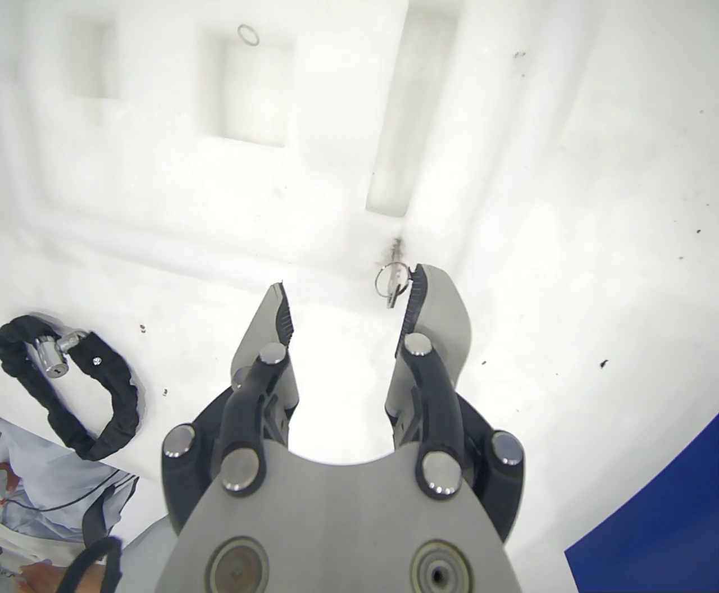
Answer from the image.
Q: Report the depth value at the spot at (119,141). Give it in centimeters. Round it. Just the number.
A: 15
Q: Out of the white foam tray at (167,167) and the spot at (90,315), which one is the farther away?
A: spot at (90,315)
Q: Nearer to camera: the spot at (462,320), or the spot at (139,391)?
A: spot at (462,320)
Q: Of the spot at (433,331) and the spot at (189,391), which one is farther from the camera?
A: spot at (189,391)
